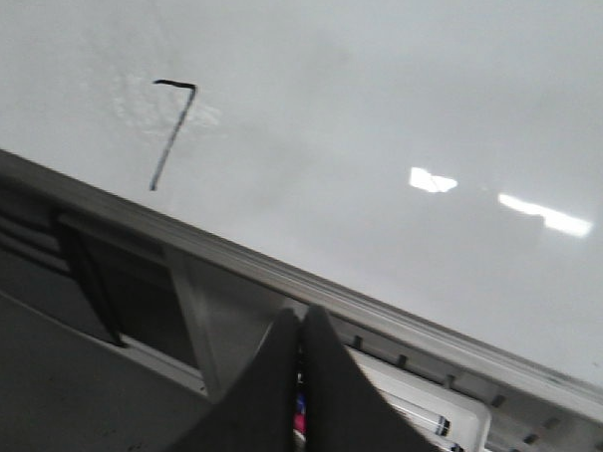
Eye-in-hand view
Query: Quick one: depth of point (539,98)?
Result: Its depth is about 254 millimeters.
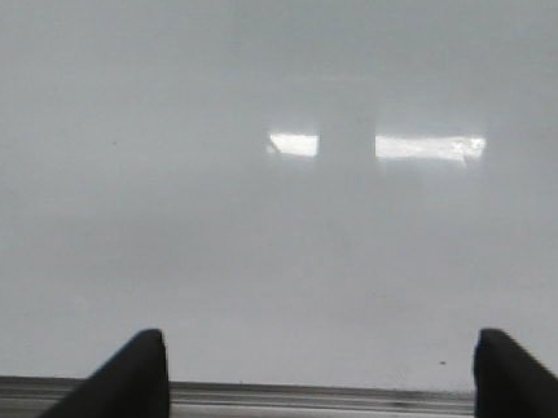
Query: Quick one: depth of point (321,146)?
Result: Its depth is about 229 millimeters.
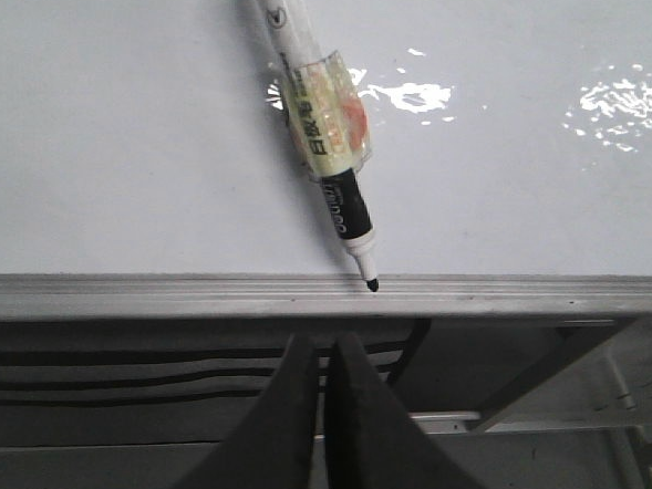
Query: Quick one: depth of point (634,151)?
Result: Its depth is about 243 millimeters.
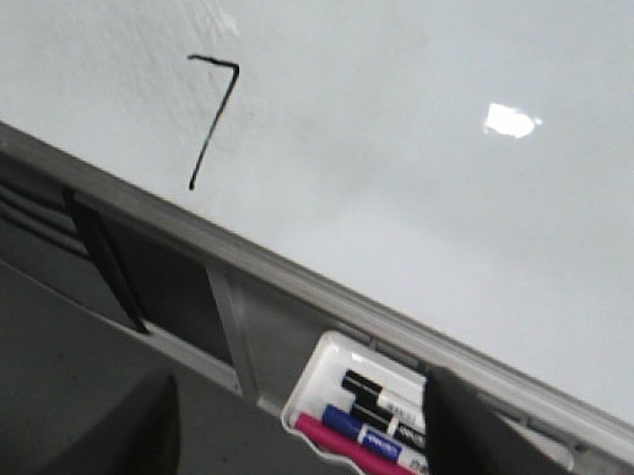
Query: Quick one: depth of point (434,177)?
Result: Its depth is about 305 millimeters.
